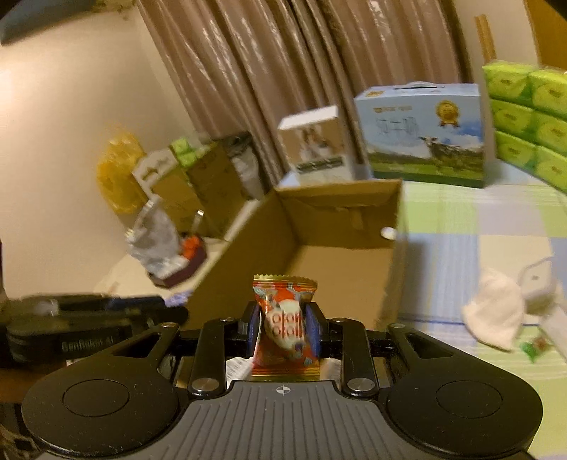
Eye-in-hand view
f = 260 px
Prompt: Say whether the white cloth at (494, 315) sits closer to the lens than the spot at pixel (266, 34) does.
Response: yes

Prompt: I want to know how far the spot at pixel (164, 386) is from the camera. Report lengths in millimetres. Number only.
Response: 53

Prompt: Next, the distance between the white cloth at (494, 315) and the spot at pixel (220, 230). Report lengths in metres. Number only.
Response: 1.199

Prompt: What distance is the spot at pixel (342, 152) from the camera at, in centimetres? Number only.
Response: 54.0

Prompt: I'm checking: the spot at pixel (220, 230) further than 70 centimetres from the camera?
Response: yes

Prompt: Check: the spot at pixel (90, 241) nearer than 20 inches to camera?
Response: no

